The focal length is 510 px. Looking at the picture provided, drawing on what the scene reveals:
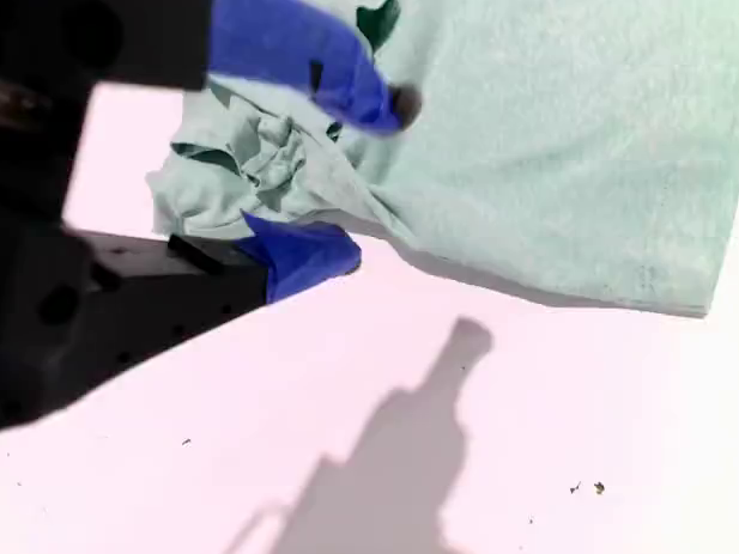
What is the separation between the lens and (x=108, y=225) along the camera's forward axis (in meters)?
0.30

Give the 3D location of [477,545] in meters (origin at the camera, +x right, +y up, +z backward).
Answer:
(0.032, -0.087, -0.156)

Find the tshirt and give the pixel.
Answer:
(553,145)

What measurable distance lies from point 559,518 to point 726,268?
0.288 feet

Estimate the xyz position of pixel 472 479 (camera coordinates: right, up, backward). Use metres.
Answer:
(0.032, -0.068, -0.160)

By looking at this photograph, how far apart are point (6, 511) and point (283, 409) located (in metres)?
0.18

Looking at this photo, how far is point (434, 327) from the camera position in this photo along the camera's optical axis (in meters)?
0.18

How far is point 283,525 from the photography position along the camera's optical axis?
19.3 centimetres

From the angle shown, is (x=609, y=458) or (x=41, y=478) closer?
(x=609, y=458)

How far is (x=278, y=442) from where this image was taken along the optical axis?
20.2cm

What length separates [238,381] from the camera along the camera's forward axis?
0.723 ft

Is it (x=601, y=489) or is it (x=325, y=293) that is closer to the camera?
(x=601, y=489)

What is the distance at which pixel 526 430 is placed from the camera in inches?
6.10

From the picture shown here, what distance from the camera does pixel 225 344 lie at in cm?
22.9

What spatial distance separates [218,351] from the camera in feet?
0.76

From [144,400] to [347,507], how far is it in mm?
119

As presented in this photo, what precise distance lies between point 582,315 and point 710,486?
0.181 feet
